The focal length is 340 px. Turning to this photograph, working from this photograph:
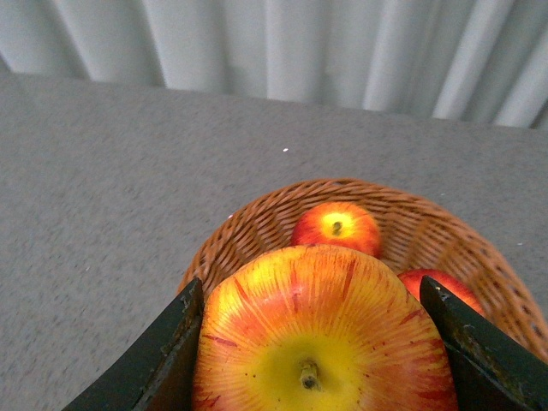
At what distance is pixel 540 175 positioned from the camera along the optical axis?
15.69 inches

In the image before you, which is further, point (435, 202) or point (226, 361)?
point (435, 202)

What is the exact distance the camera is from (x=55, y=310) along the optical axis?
0.981ft

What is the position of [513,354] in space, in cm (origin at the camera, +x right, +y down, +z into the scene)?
(4.7, 2.9, 6.7)

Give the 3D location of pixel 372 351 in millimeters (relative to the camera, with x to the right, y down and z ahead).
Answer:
(21, 31, 74)

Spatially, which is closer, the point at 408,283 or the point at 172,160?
the point at 408,283

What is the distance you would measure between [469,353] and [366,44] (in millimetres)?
454

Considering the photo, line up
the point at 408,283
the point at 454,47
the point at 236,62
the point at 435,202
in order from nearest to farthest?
the point at 408,283
the point at 435,202
the point at 454,47
the point at 236,62

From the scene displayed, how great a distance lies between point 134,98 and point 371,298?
1.780 feet

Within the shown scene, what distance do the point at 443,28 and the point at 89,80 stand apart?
538mm

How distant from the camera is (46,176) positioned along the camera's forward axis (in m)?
0.41

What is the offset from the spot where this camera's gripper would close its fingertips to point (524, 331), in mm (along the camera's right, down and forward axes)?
(151, 56, 114)

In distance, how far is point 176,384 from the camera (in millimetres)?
70

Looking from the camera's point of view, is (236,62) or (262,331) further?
(236,62)

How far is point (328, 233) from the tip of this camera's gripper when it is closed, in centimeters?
14.9

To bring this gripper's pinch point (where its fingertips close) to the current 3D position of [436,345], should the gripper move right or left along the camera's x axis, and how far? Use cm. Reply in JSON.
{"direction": "right", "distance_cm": 2.8}

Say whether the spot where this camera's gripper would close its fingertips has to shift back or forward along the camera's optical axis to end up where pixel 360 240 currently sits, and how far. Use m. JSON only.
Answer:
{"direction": "forward", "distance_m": 0.141}

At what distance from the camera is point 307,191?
294mm

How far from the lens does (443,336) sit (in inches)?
3.23

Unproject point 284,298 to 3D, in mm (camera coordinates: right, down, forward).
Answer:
(2, 20, 77)

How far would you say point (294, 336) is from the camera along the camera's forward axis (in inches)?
3.00

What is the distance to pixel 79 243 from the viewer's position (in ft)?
1.14

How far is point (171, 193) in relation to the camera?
1.271 ft

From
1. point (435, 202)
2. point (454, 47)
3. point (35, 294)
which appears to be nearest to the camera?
point (35, 294)

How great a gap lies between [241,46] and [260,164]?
0.21 meters

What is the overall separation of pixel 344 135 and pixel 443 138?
0.13 m

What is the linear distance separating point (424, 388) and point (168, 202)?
0.35m
